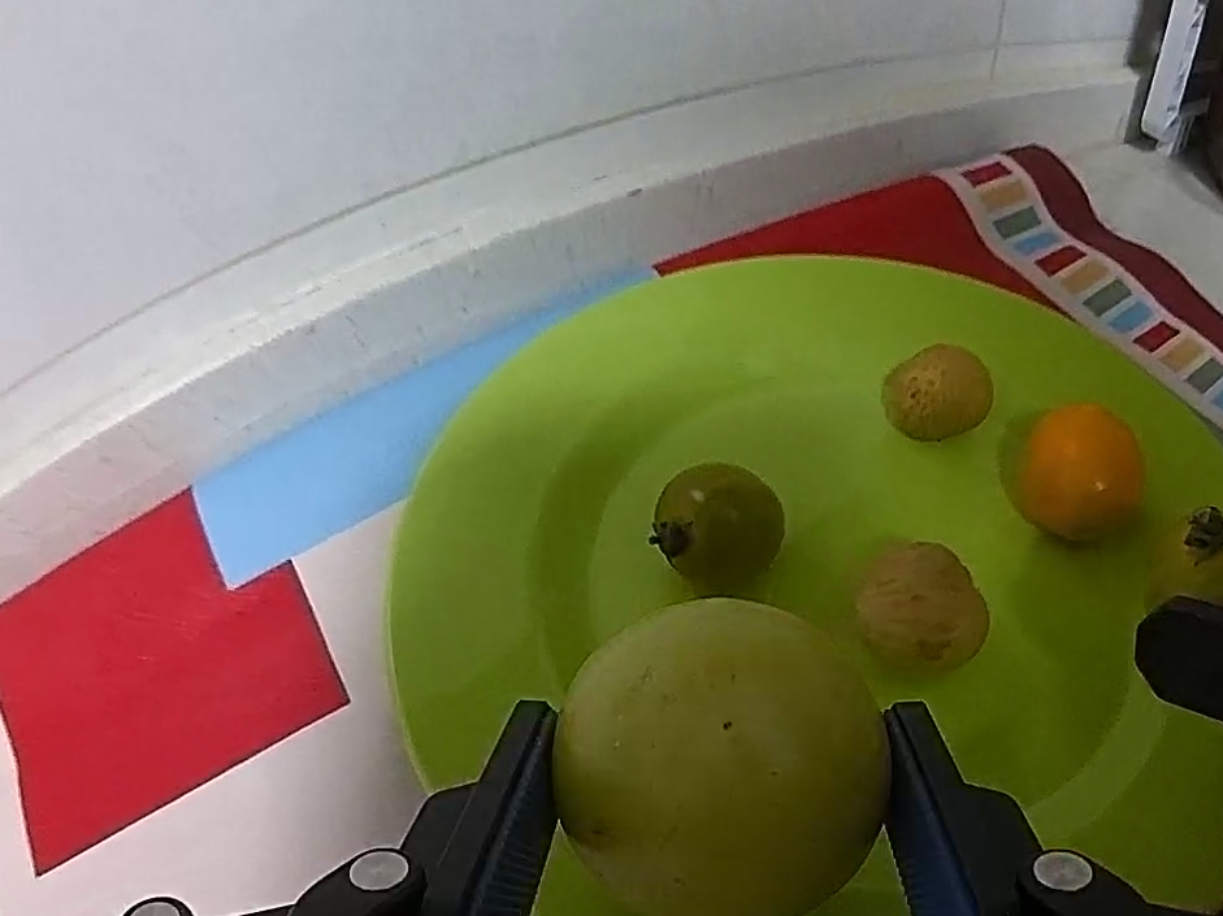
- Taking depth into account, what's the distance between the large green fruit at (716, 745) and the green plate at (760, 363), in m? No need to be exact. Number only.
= 0.15
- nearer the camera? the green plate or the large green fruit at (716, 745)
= large green fruit
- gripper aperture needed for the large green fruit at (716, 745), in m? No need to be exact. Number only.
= 0.04
